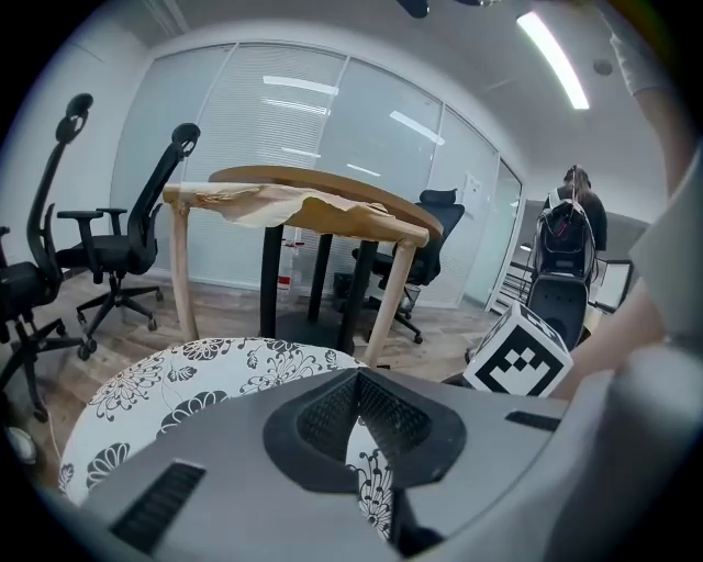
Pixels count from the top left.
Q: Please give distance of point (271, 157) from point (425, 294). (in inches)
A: 80.8 in or so.
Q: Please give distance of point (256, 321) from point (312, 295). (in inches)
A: 16.4 in or so.
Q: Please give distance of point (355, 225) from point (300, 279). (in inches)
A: 49.7 in or so.
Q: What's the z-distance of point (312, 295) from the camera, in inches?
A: Roughly 43.2 in.
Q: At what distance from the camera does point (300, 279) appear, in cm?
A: The camera is 141.0 cm from point (300, 279).
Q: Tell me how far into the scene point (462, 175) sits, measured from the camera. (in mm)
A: 1471 mm, roughly.
